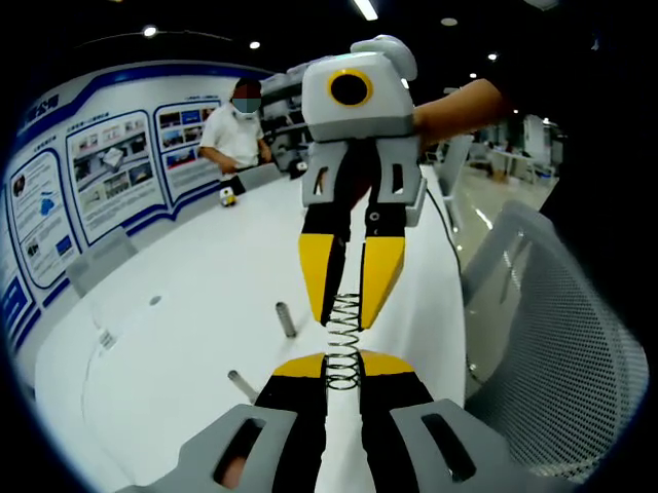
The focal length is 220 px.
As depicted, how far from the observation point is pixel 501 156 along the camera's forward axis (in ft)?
11.915

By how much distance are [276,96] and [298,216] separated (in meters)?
2.652

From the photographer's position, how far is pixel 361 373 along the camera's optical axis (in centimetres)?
8.2

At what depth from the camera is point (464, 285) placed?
13.23 inches

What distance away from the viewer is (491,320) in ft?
0.802

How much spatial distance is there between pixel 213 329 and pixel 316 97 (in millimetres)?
346

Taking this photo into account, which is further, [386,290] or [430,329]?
[430,329]

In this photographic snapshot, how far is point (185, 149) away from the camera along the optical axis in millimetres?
1779

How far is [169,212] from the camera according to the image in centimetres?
175.2

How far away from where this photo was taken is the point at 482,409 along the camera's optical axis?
6.54 inches

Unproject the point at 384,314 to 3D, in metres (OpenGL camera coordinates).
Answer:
(0.069, -0.090, -0.295)

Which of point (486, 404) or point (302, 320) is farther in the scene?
point (302, 320)

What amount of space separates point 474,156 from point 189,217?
5.751m

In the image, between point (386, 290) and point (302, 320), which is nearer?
point (386, 290)

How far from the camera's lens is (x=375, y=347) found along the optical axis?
0.247 metres

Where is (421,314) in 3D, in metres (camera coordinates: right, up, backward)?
(0.121, -0.090, -0.282)

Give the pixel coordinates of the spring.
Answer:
[344,344]

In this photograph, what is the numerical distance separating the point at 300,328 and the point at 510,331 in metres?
0.292

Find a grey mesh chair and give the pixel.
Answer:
(555, 340)
